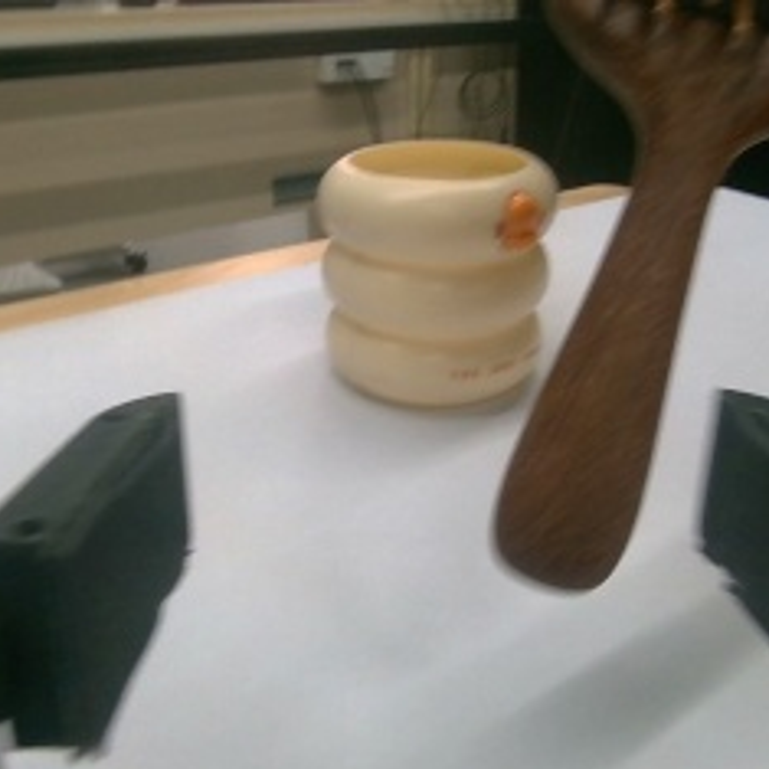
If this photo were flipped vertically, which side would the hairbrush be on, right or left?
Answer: Right.
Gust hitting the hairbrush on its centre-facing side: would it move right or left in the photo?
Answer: Right.
